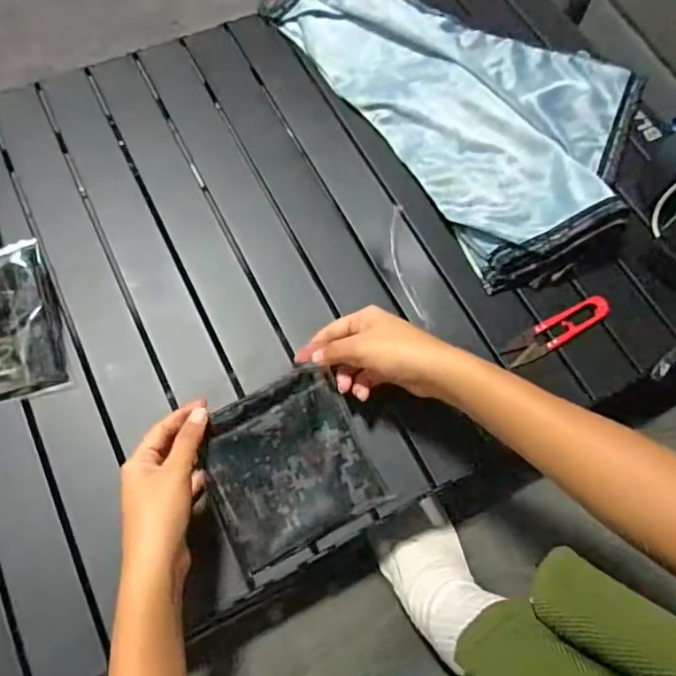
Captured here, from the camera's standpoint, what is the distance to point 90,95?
1.947 ft

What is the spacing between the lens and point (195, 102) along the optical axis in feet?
1.972

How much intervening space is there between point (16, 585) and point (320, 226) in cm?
42.0

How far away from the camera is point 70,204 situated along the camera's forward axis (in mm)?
543

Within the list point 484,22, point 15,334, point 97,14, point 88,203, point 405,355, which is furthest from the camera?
point 97,14

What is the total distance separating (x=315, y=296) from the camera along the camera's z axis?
527mm

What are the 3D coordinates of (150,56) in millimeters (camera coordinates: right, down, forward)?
(-222, -333, 617)

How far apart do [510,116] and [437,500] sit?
416 millimetres

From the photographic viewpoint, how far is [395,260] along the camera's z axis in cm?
55.6

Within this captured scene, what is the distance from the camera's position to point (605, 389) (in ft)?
1.697

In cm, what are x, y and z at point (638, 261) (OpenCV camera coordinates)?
(30.3, -7.8, 55.7)

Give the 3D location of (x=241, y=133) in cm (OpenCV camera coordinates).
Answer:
(-10.9, -23.0, 59.1)

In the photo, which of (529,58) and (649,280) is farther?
(529,58)

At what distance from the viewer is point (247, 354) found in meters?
0.500

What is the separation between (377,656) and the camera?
0.492 metres

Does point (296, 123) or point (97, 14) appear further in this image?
point (97, 14)

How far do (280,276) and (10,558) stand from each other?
0.337 meters

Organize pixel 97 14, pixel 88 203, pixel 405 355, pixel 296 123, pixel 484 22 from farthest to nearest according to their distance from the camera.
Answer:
pixel 97 14, pixel 484 22, pixel 296 123, pixel 88 203, pixel 405 355

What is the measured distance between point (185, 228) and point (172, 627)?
0.366 m

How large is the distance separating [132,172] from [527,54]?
49.1 cm

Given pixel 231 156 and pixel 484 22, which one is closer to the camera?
pixel 231 156

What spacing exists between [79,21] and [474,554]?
4.494 feet

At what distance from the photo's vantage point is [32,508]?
1.428ft
